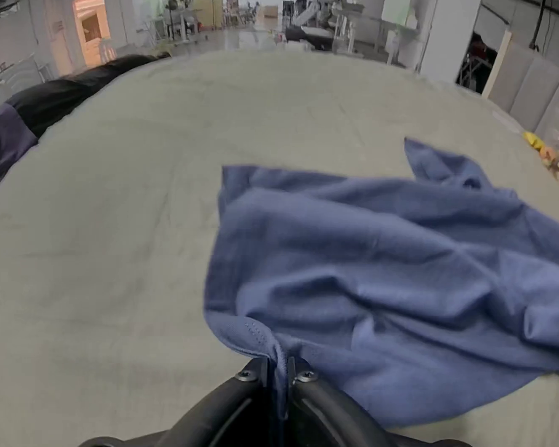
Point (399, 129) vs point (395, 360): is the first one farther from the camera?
yes
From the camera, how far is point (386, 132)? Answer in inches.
approx. 12.3 in
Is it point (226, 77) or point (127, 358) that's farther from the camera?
point (226, 77)
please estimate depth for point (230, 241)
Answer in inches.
approx. 5.8 in
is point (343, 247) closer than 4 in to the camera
no
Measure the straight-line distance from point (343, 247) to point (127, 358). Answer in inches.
approx. 6.1 in
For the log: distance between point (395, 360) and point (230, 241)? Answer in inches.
approx. 4.9 in
